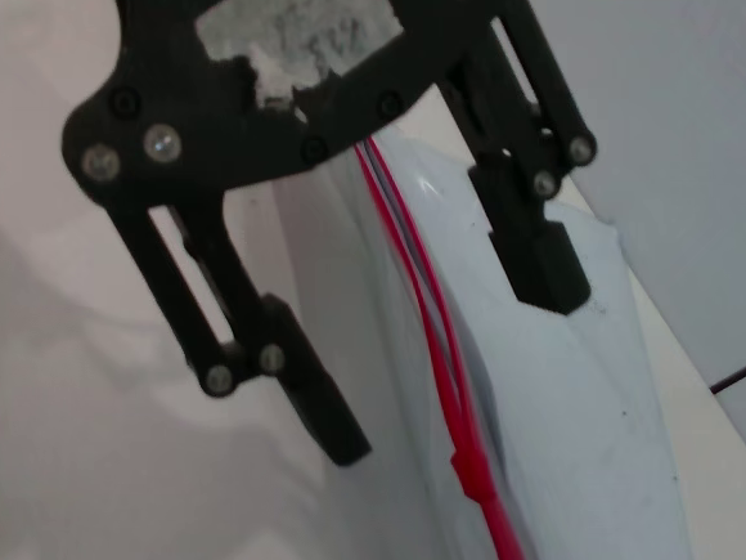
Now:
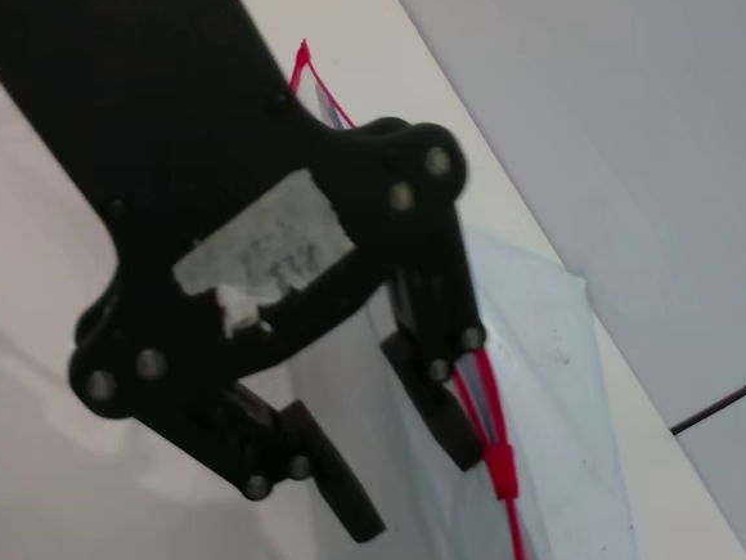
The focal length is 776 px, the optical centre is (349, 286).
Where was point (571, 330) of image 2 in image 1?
[605, 285]
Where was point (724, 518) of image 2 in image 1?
out of view
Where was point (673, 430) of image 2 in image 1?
[712, 389]
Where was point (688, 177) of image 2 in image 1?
[731, 120]
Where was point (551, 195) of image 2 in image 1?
hidden
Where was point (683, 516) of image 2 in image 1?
[724, 476]
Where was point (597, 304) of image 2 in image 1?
[632, 259]
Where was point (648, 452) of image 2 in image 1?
[687, 410]
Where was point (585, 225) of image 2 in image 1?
[620, 176]
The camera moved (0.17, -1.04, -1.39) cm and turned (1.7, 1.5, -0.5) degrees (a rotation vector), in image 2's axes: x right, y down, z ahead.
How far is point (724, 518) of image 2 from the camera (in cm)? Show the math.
In image 1: out of view, so can't triangulate
Estimated depth ≈ 38.1 cm
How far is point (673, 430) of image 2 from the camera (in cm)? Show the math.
In image 1: (712, 389)
Lens distortion: small
With the camera's turn undone = (712, 389) rotated by (-1.7, -1.5, 0.5) degrees = (688, 414)
Shift in y = 414 - 430 = -16 px
Pixels from centre = 414 - 286 = 128 px
Depth = (focal length * move down - pixels from centre * move ahead) / shift = (776 * (-1.04) - 128 * (-1.39)) / (-16) = (-807.04 - (-177.92)) / (-16) = -629.12 / (-16) = 39.3 cm
